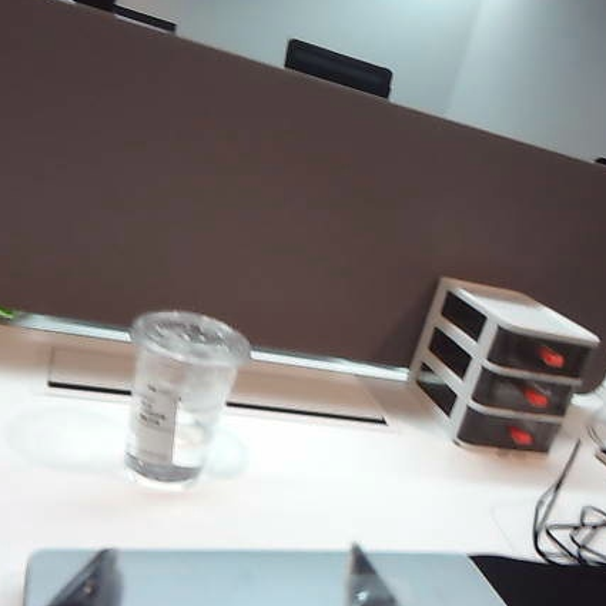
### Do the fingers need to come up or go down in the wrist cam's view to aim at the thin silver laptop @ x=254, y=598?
down

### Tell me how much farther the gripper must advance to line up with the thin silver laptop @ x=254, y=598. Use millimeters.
about 201 millimeters

